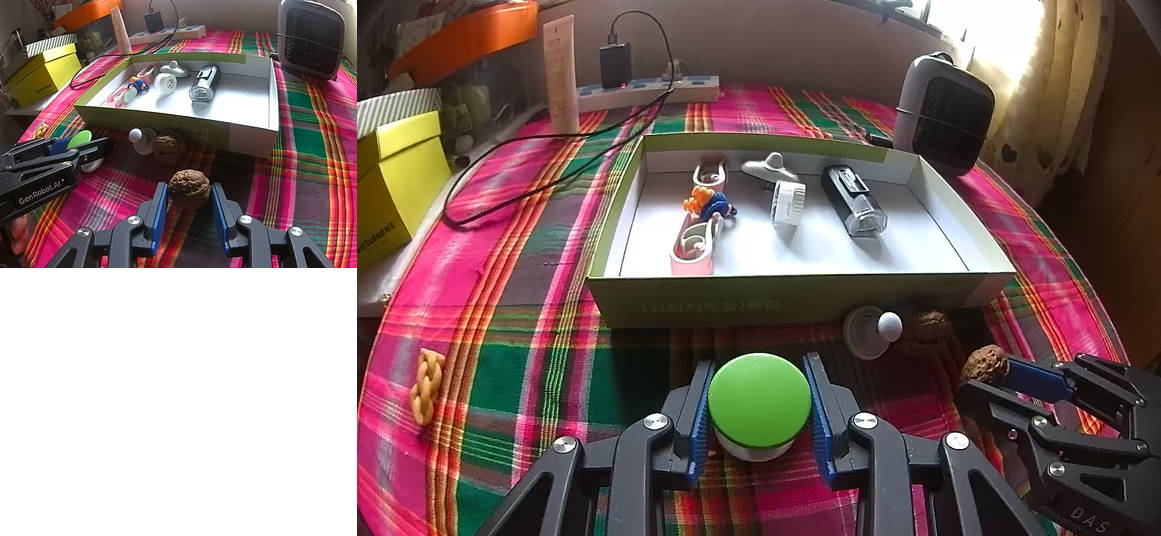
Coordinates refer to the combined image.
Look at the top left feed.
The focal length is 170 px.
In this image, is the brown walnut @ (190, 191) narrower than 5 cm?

Yes

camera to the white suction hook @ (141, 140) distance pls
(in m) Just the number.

0.153

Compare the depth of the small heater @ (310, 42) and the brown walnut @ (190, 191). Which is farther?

small heater

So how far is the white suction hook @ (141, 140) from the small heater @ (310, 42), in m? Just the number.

0.277

